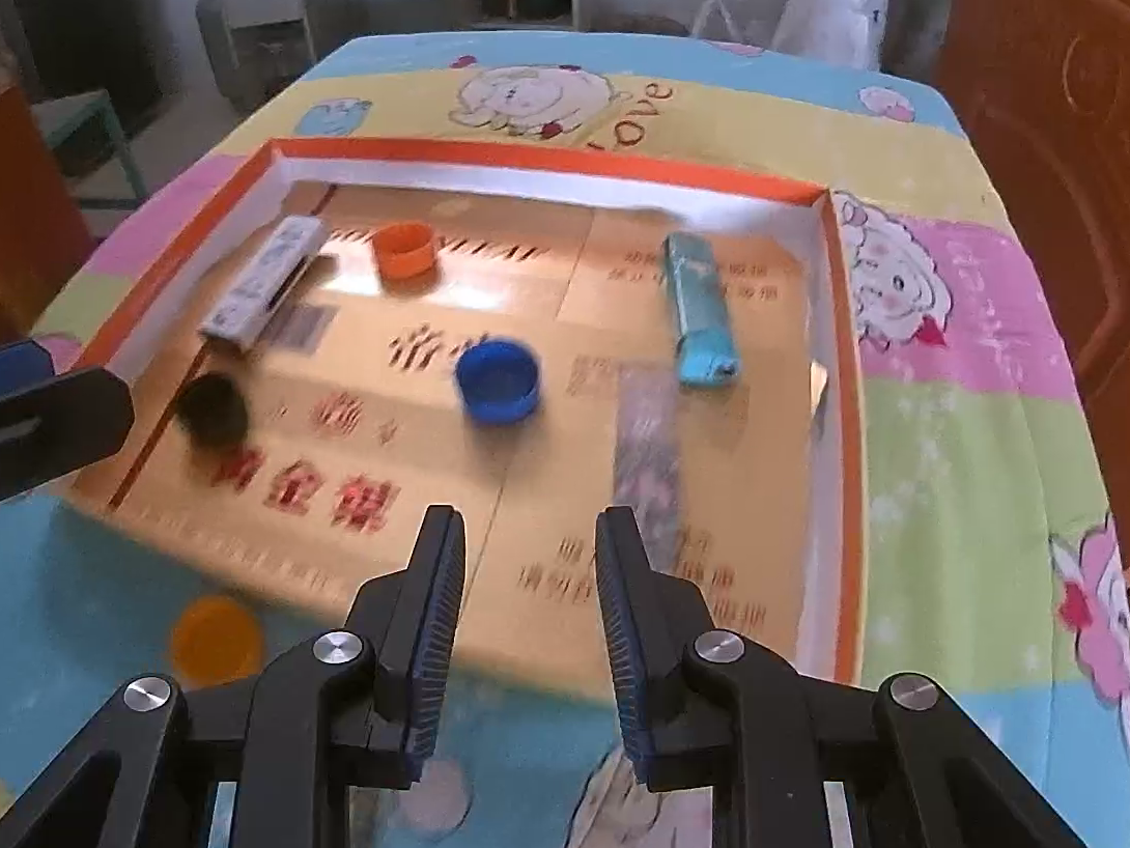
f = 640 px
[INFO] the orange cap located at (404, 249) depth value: 29.0 cm
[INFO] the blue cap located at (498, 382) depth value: 22.6 cm
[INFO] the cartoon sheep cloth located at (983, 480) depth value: 19.9 cm
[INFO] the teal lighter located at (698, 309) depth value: 23.8 cm
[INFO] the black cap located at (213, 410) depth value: 22.6 cm
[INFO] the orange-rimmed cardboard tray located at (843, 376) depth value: 20.6 cm
